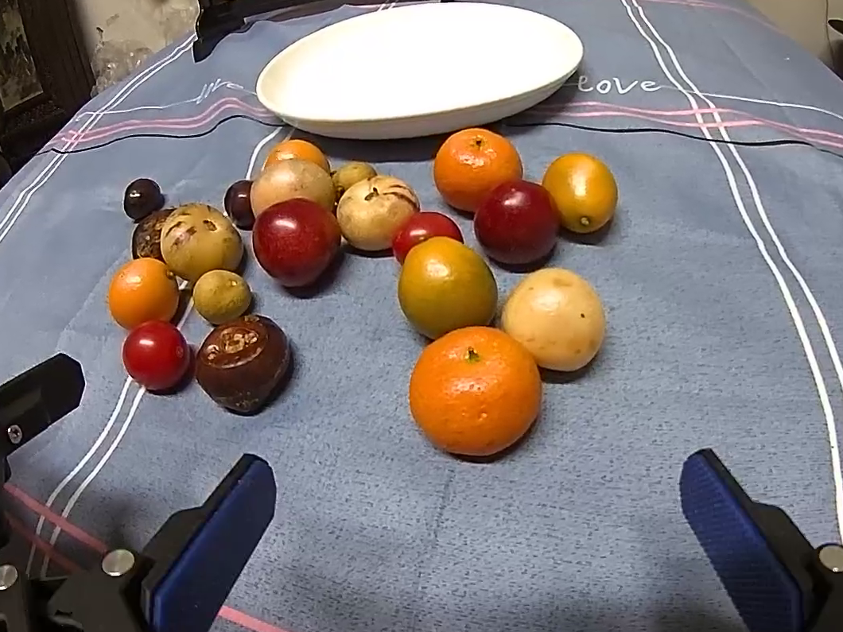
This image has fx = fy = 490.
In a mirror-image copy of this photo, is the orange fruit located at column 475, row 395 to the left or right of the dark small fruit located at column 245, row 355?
left
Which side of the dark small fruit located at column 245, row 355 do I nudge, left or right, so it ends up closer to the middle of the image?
left
